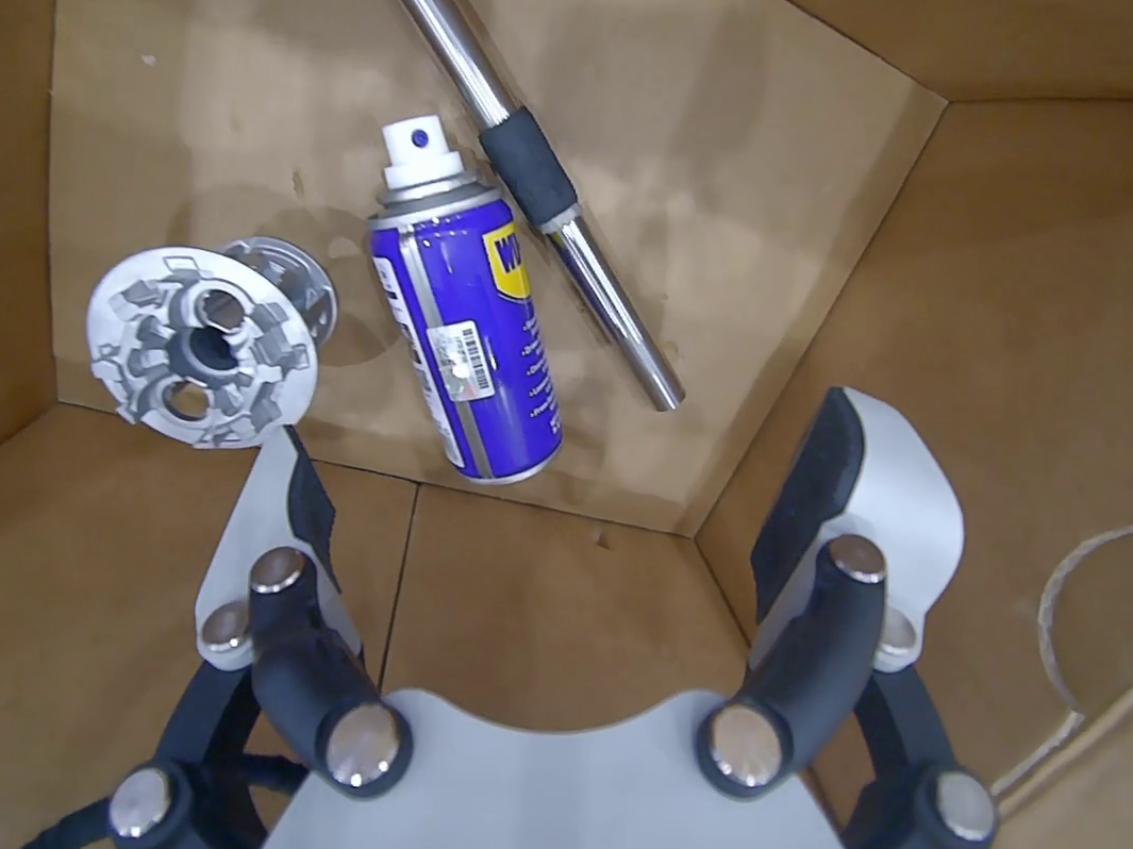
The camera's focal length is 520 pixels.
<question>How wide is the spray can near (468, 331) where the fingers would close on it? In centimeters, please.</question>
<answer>4.3 cm.</answer>
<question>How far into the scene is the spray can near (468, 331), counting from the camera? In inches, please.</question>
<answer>6.4 in.</answer>
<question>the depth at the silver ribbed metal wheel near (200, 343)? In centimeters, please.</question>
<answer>13.7 cm.</answer>
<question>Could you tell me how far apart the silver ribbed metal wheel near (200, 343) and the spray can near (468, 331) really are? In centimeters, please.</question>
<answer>7.3 cm.</answer>
